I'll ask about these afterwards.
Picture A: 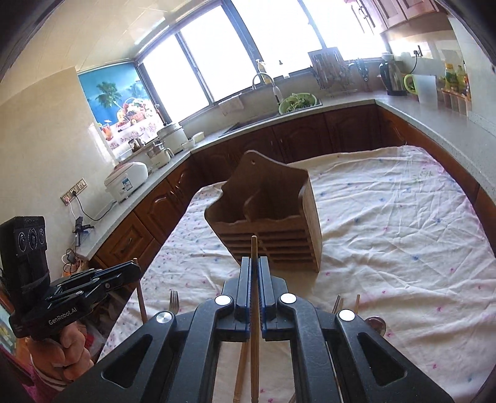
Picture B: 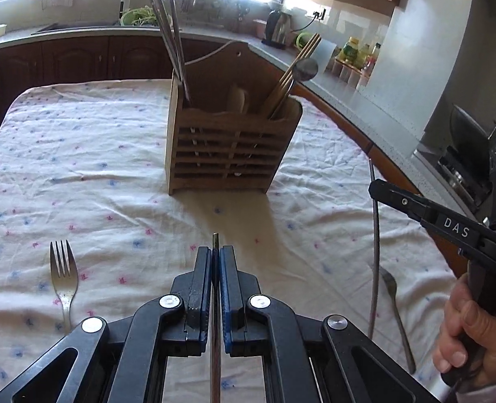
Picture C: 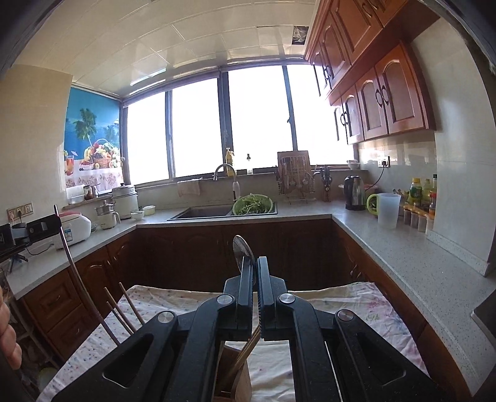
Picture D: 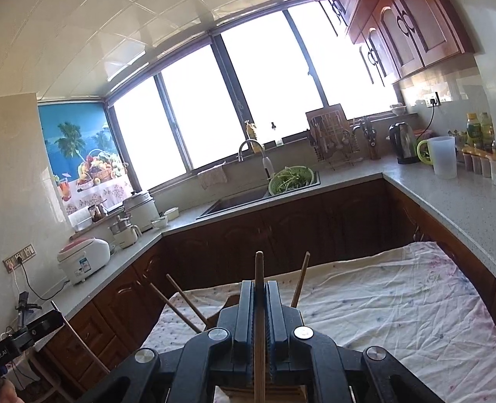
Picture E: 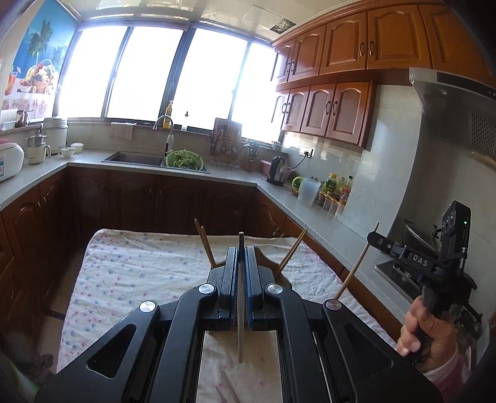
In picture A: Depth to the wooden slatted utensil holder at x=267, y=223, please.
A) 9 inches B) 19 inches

A

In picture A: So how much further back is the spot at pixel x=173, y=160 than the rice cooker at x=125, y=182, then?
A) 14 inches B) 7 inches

A

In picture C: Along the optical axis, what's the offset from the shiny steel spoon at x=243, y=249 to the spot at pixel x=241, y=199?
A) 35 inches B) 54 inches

B

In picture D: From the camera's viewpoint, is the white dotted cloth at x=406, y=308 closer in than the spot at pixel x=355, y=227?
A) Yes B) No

A

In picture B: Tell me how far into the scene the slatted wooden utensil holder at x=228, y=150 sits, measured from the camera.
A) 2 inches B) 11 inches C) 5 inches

B

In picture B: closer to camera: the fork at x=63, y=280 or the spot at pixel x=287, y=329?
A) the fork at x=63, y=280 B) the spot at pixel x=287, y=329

B

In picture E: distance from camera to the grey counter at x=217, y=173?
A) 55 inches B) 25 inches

A

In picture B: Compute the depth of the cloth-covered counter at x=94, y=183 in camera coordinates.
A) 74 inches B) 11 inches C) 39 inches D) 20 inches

B

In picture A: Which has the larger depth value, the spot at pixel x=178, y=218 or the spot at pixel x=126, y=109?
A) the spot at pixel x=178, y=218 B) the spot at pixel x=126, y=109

B

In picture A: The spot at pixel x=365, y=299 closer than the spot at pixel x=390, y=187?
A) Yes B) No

A

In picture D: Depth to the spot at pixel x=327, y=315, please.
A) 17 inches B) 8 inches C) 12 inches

A

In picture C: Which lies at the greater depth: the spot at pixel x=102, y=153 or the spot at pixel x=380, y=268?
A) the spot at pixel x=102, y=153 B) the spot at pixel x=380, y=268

A

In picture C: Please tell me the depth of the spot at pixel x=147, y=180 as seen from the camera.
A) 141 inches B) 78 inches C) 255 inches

B

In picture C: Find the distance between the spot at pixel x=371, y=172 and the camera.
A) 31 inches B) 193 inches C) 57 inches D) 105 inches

C

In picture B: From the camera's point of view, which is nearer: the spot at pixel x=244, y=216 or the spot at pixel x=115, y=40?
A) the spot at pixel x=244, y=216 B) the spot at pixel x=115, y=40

A

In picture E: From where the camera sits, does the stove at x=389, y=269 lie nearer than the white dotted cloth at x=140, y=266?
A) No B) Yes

A

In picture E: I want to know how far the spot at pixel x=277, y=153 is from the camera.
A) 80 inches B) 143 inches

A

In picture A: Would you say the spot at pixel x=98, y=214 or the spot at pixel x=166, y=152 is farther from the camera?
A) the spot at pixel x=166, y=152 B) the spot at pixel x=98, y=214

A

